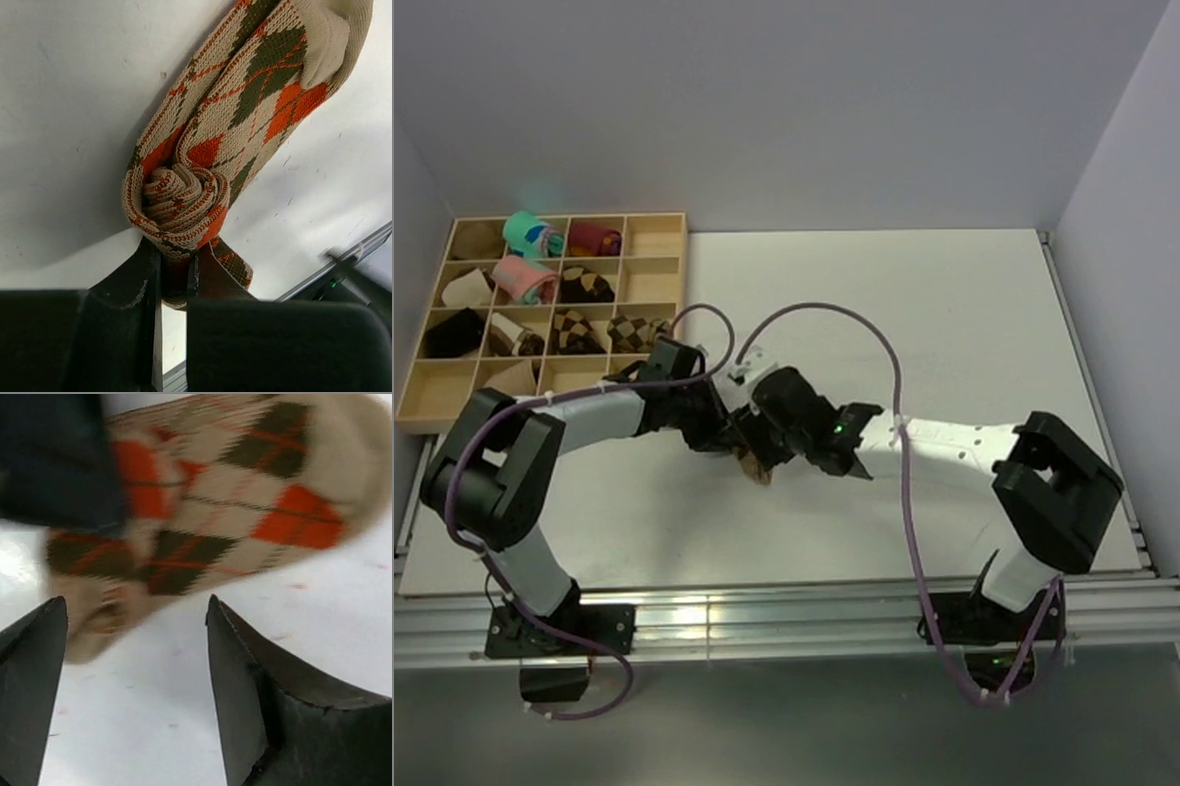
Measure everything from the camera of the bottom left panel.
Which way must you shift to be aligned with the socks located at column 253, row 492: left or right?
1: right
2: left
1
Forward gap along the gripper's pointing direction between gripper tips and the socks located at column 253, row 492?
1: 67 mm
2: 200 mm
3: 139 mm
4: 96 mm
1
